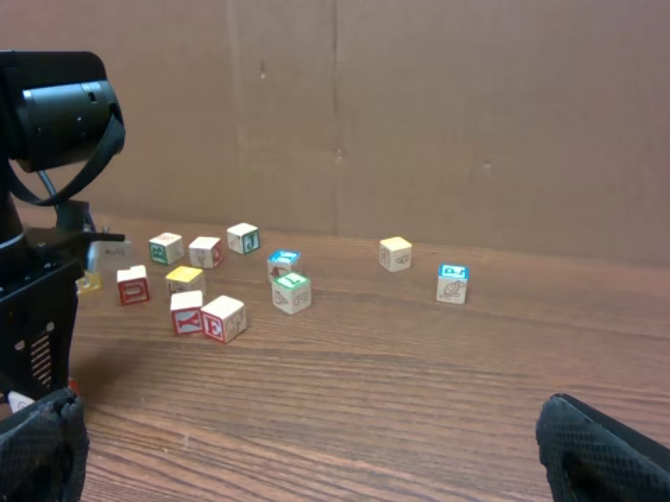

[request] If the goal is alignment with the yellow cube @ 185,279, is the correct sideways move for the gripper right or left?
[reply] Left.
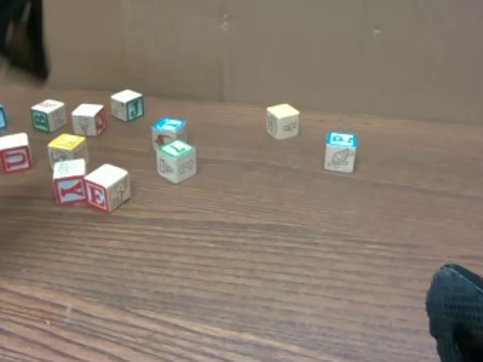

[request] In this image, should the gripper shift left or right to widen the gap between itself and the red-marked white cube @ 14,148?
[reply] Right.
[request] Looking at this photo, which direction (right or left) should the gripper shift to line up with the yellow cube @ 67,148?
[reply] Left.
